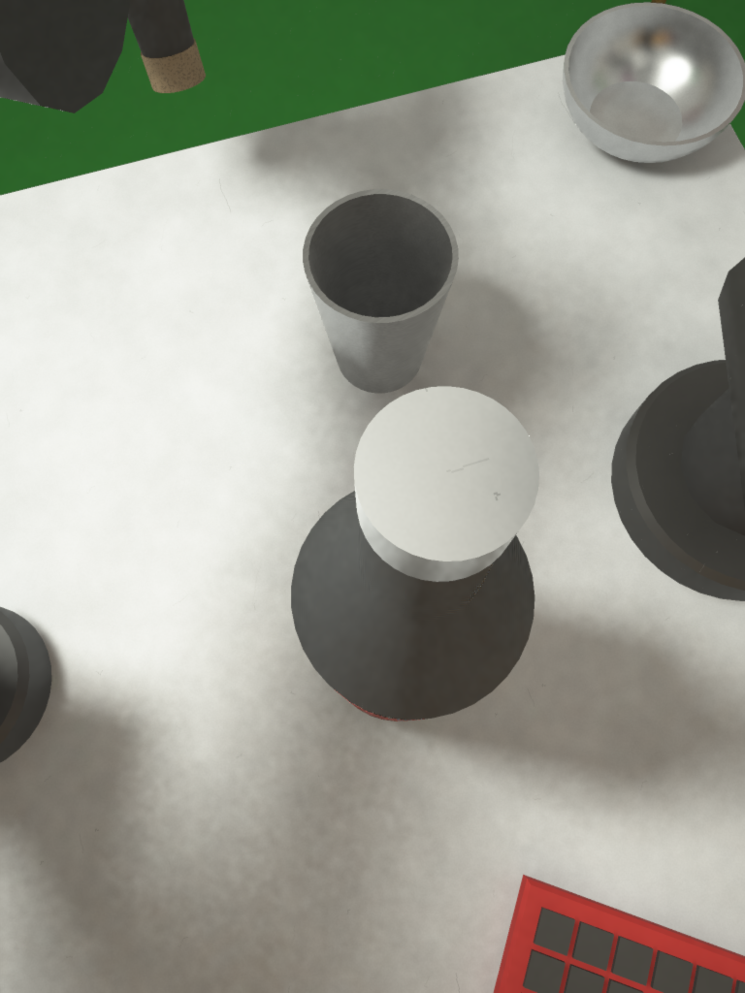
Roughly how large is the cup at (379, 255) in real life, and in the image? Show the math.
Physical size ~ 10.3 cm
Endpoints: (357, 192), (420, 366)
Size in the image = sqrt((420 - 357)**2 + (366 - 192)**2) = 185 px
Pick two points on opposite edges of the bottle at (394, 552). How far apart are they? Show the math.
Physical size ~ 6.8 cm
Endpoints: (301, 549), (526, 557)
Size in the image = sqrt((526 - 301)**2 + (557 - 549)**2) = 225 px
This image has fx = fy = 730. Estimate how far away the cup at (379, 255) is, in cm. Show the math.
Depth = focal length * physical size / size in the image = 730 * 10.3 / 185 = 40.6 cm
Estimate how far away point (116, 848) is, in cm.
37.7
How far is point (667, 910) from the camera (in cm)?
36.8
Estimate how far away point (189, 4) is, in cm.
155.3
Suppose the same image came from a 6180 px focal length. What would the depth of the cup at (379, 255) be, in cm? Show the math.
Depth = focal length * physical size / size in the image = 6180 * 10.3 / 185 = 344.1 cm
